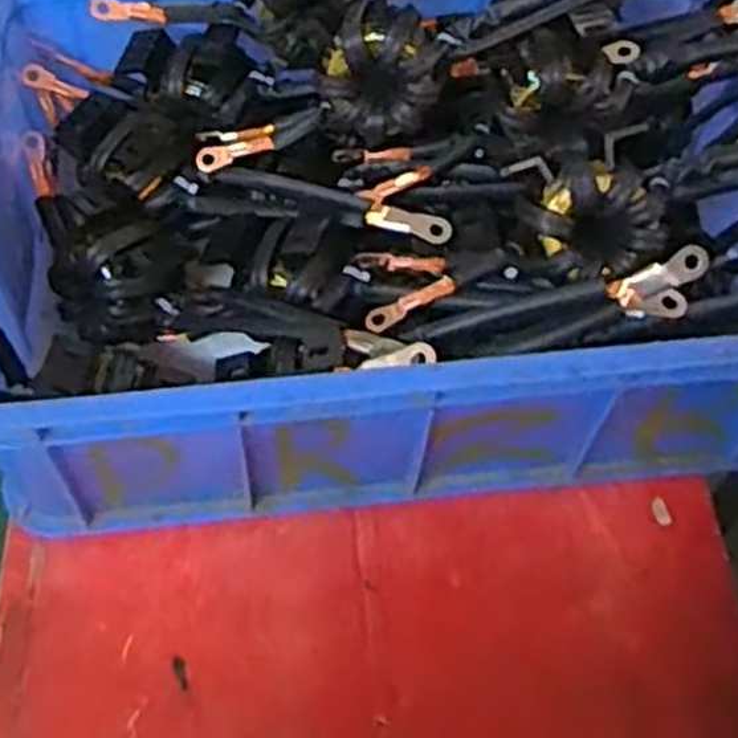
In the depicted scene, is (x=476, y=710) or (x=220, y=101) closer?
(x=476, y=710)

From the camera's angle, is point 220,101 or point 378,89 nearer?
point 378,89

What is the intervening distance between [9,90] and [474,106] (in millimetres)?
382

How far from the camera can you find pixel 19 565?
70.7 cm

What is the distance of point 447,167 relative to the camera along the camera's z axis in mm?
742

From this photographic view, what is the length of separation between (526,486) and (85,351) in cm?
33.3

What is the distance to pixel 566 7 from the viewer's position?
2.195 ft

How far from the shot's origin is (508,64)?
68.2 cm

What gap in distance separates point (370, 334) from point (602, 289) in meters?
0.153

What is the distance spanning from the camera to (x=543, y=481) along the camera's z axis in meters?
0.747

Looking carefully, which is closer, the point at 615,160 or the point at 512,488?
the point at 615,160

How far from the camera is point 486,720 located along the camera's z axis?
682 mm

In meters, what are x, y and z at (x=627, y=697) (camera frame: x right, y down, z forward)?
(0.162, 0.204, 0.686)

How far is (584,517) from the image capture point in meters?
0.747

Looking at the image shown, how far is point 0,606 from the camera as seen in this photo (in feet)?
2.277

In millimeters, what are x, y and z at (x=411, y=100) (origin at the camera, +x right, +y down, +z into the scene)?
(31, -196, 697)

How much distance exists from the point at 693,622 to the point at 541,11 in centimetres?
42.9

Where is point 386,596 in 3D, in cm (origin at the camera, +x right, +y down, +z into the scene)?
(1.0, 15.2, 71.4)

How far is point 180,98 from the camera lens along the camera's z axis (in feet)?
2.526

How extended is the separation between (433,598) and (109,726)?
0.229 metres

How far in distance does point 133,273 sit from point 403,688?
336 millimetres
